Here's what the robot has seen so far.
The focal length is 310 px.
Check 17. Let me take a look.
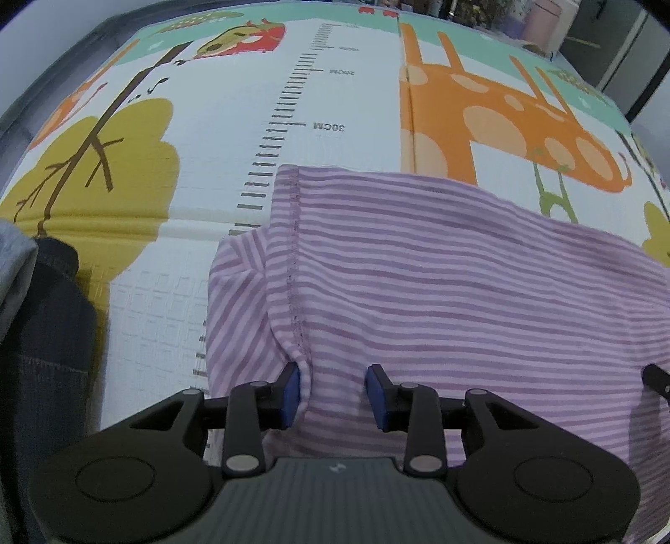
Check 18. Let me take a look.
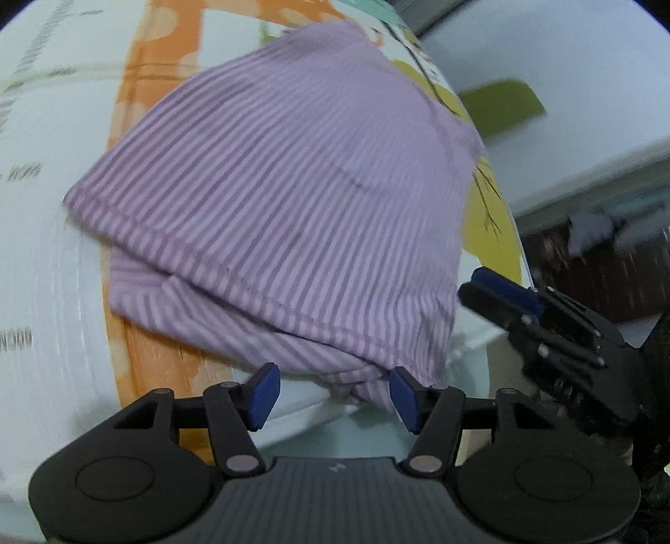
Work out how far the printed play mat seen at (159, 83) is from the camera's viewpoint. 17.1 cm
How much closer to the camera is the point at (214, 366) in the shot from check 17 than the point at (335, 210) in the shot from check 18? 6.1 cm
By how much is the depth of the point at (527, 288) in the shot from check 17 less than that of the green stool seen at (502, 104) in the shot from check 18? 83.0 cm
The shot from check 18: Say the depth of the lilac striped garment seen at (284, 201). 18.8 cm
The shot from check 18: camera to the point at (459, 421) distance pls 7.3 cm
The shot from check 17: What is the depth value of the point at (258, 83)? 27.4 cm
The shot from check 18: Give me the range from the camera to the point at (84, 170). 13.3 cm
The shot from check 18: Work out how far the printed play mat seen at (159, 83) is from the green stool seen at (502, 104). 137.2 cm
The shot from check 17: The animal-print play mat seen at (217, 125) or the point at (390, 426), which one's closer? The point at (390, 426)
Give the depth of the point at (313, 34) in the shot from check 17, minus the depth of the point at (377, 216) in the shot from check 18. 13.0 cm
